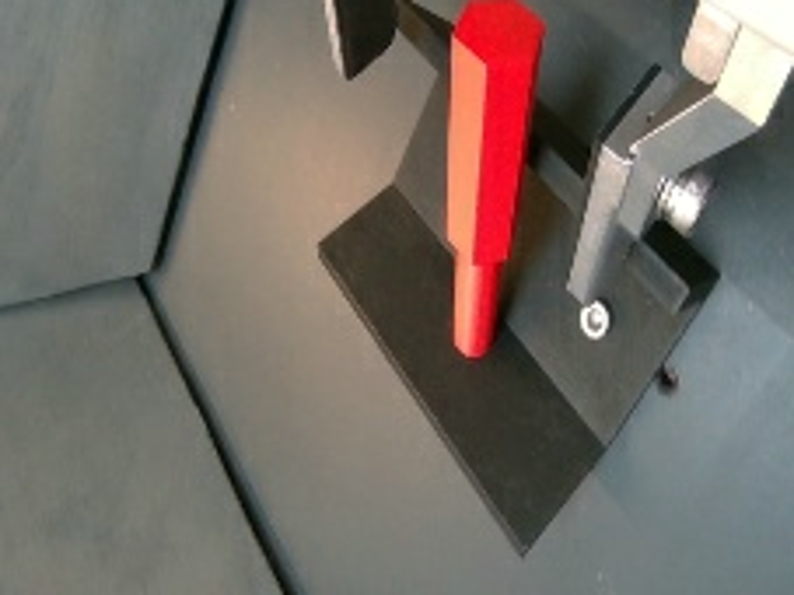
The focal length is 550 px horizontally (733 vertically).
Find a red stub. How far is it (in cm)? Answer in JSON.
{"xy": [494, 50], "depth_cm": 12.4}
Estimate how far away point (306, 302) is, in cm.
28.4
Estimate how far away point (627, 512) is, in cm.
19.1
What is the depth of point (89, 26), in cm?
30.8
